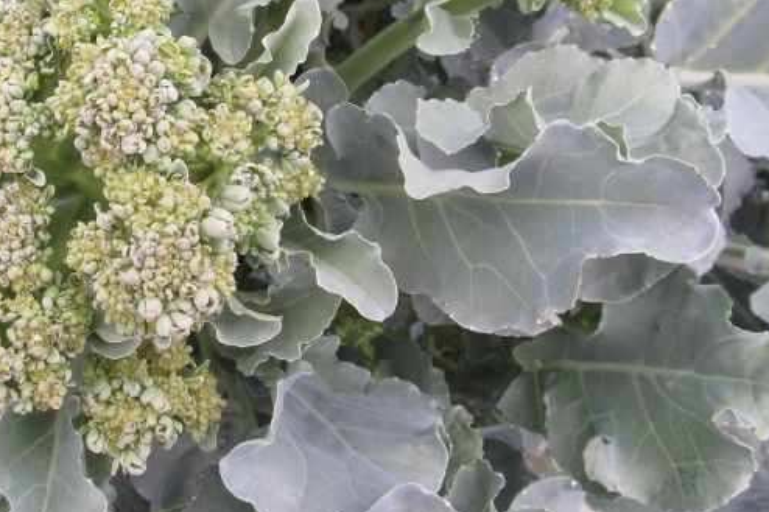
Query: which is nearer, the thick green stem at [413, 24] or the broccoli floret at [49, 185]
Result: The broccoli floret.
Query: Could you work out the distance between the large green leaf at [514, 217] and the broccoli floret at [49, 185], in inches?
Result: Around 4.6 inches.
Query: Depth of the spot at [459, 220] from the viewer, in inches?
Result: Around 15.6 inches.
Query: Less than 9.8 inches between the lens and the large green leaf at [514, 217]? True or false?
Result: False.
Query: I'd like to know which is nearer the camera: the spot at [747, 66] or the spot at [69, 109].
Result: The spot at [69, 109].
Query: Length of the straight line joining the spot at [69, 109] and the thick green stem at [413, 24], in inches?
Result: Around 4.7 inches.
